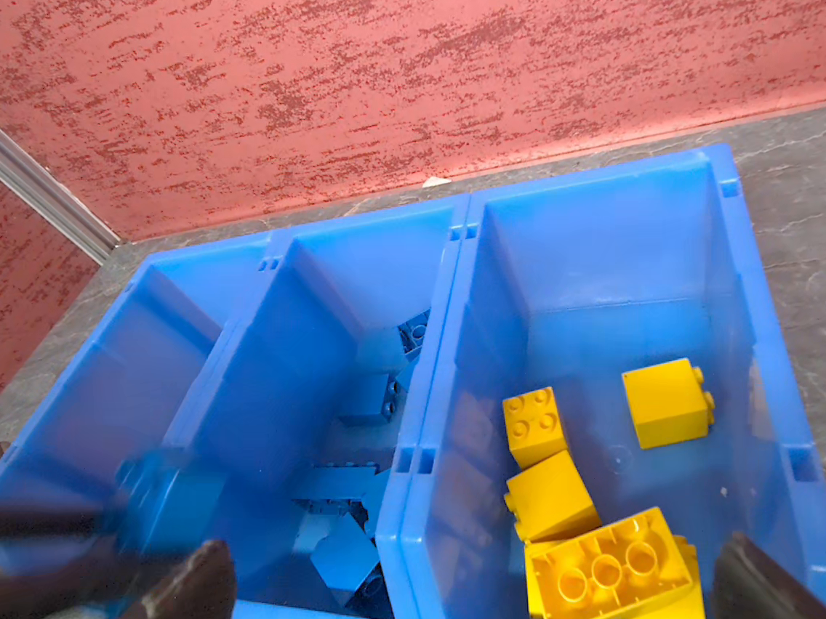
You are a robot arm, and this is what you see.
Input: Does the width of the yellow lego at (672, 404) fall short of 9 centimetres? (Y/N)
Output: Y
Input: To move the yellow lego at (672, 404) onto the spot where the yellow brick at (550, 500) is, which way and how far in camera left/right, up/down and forward/back? Report lengths in centimetres.
Output: Left 7.0 centimetres, down 4.6 centimetres and back 1.0 centimetres
